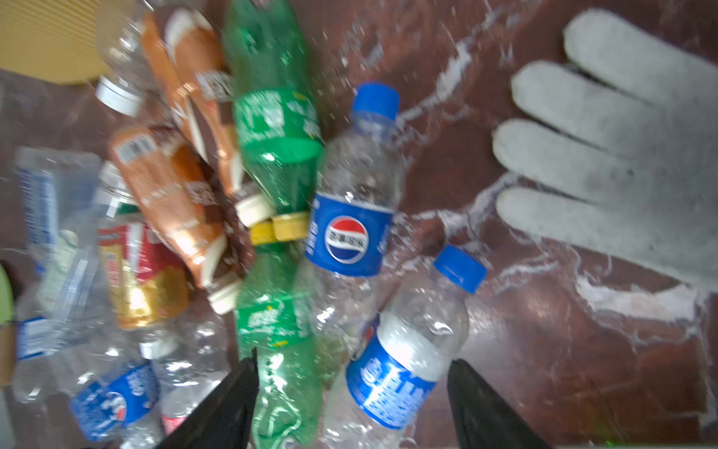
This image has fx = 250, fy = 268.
Determine the vector, in mm, from the camera's origin to the green-printed label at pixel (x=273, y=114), with components along x right, y down, z forward.
[-50, -68, 165]
Relative to the camera, what is the 3D location of the Pepsi bottle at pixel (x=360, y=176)? Give three values in mm along the axes x right, y down, z forward.
[6, -28, 153]
